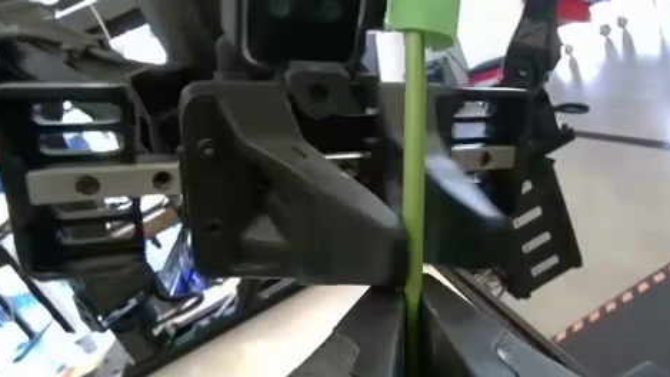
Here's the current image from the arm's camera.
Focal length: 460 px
[INFO] range the surface at x=157, y=174 to the surface at x=600, y=16 (cm): 484.1
[INFO] depth reading for the surface at x=630, y=176 (cm): 215.4
[INFO] measured depth of the surface at x=617, y=324 (cm): 137.2
[INFO] nearest pick (the surface at x=349, y=316, the surface at x=353, y=90): surface at x=349, y=316
[INFO] the surface at x=157, y=174 vs the surface at x=600, y=16 nearer camera: surface at x=157, y=174
